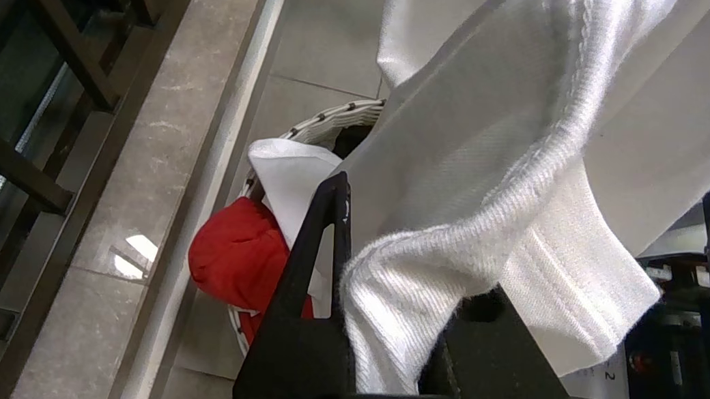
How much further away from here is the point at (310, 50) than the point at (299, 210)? 583 mm
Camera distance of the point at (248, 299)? 404 mm
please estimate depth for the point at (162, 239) 497 mm
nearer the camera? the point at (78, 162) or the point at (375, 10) the point at (78, 162)
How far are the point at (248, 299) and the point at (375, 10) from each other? 889 mm
